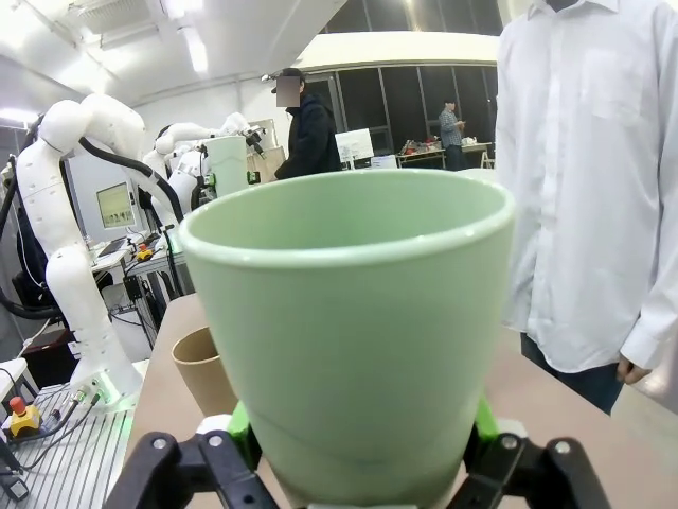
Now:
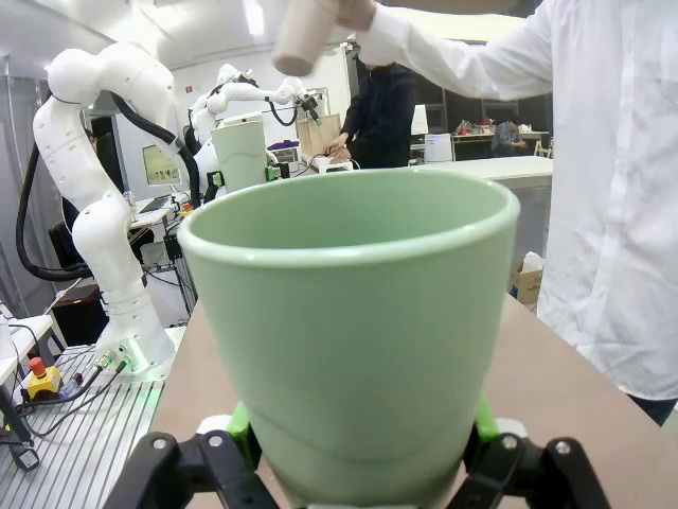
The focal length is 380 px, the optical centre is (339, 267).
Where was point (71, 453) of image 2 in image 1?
[57, 482]
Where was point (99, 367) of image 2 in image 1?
[75, 401]
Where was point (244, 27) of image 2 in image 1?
[188, 64]
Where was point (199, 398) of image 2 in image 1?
[167, 414]
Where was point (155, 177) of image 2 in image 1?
[110, 220]
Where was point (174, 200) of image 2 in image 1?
[130, 242]
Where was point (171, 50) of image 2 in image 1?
[118, 91]
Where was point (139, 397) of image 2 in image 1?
[114, 426]
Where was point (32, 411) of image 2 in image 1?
[16, 448]
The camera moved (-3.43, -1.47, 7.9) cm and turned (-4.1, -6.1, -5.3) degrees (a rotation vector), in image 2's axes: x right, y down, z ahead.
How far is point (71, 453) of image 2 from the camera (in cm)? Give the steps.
Match in image 1: (57, 482)
Lens distortion: too large to triangulate
Estimated depth ≈ 54.0 cm
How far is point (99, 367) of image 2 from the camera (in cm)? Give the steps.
Match in image 1: (75, 401)
Lens distortion: too large to triangulate
Estimated depth ≈ 71.3 cm
